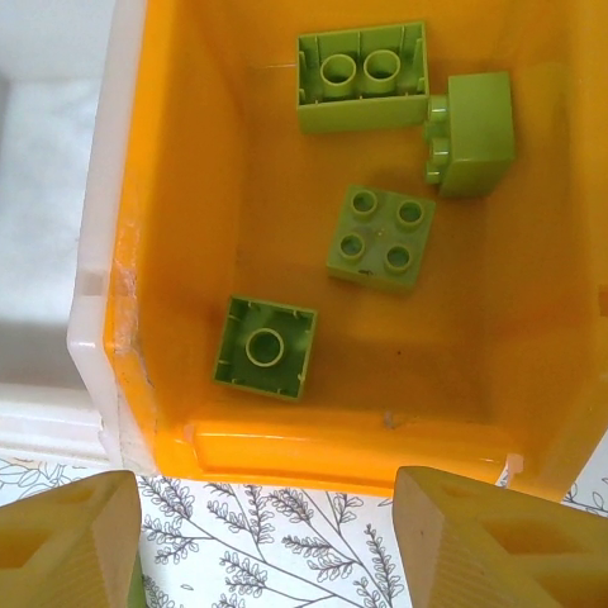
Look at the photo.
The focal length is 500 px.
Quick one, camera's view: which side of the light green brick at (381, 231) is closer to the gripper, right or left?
Left

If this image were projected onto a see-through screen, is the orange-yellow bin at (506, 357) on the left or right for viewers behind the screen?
Left

